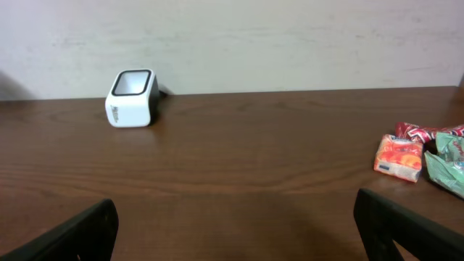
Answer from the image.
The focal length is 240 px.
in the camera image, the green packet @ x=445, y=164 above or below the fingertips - Above.
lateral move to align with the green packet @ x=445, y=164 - Right: 27.0 cm.
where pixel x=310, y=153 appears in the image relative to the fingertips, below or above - Above.
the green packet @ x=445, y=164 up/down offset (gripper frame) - Down: 9.0 cm.
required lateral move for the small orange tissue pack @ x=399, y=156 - Right.
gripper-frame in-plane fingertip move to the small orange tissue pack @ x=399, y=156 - Right: 23.9 cm / down: 10.1 cm.
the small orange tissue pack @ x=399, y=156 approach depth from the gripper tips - 21.6 cm.
